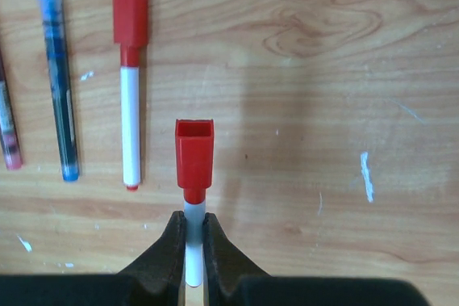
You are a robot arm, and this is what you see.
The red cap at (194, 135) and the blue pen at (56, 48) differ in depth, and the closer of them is the red cap.
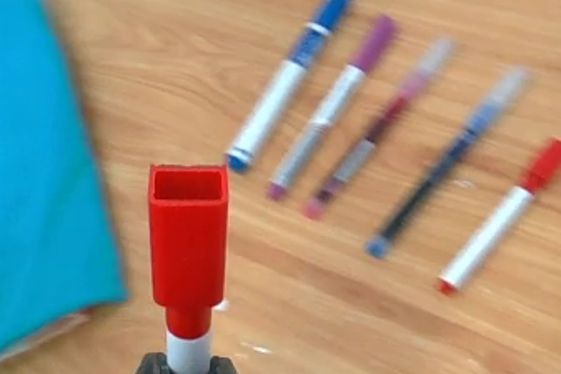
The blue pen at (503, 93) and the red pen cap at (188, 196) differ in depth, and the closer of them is the red pen cap.
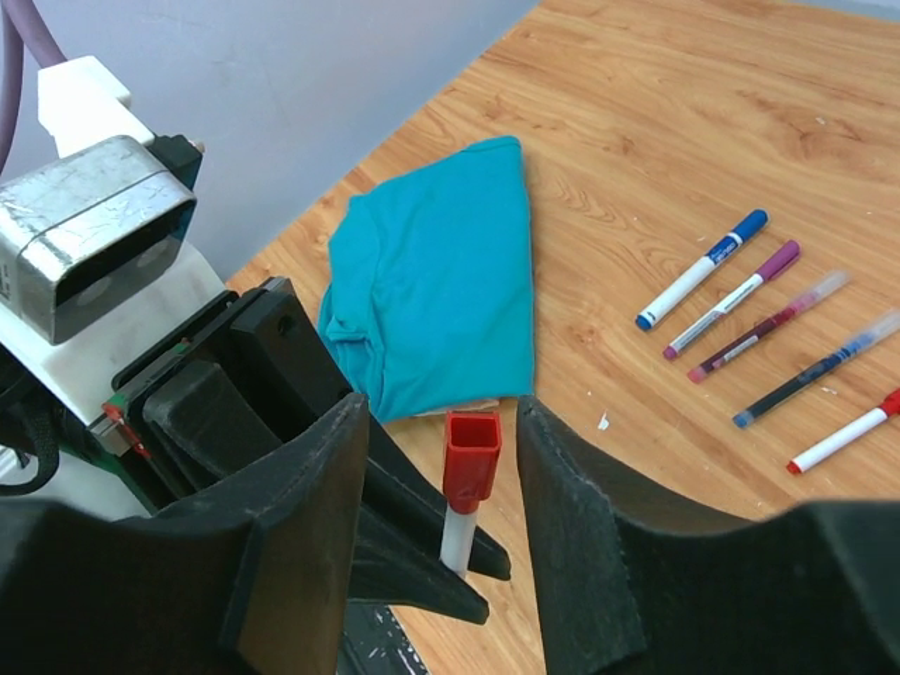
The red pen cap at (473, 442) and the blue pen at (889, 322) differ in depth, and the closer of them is the red pen cap.
